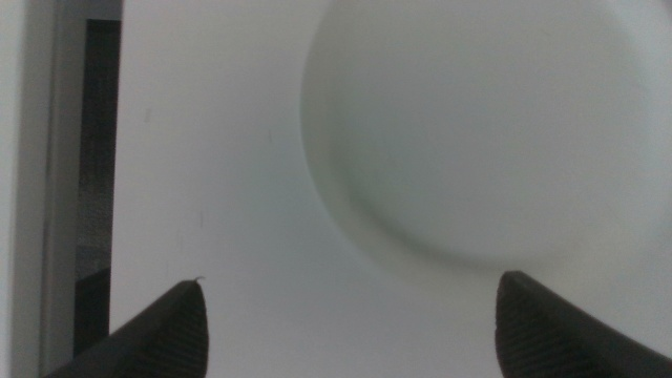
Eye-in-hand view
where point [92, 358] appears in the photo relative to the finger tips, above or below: below
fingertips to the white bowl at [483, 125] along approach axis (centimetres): 14
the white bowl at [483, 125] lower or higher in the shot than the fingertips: higher
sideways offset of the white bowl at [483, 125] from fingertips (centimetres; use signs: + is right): +7
